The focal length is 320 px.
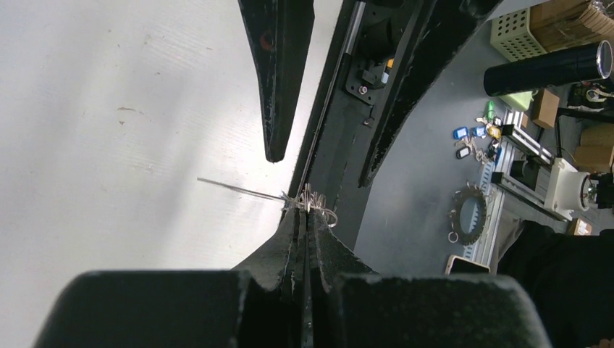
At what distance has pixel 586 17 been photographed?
56.6cm

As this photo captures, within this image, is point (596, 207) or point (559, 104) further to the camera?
point (559, 104)

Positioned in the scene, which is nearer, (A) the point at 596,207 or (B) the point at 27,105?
(B) the point at 27,105

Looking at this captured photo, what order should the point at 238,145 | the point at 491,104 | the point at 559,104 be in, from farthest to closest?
1. the point at 559,104
2. the point at 491,104
3. the point at 238,145

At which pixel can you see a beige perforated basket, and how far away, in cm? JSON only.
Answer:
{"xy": [518, 32], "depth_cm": 66.7}

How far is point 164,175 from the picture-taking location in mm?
384

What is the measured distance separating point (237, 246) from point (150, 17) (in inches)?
12.00

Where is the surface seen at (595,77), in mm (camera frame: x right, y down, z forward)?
(531, -184, 579)

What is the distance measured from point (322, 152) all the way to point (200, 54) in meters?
0.223

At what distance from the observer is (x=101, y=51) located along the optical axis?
344 millimetres

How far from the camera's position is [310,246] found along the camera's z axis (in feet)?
0.317

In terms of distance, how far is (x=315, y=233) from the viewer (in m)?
0.108

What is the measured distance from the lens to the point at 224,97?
41.6 centimetres

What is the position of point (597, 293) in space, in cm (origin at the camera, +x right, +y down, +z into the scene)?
(71.2, 29.0, 77.1)

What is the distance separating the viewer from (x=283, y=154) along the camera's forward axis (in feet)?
0.462

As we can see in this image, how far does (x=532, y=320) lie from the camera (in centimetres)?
3.1

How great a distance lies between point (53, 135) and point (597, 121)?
3896 mm

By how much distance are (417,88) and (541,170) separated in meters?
0.990
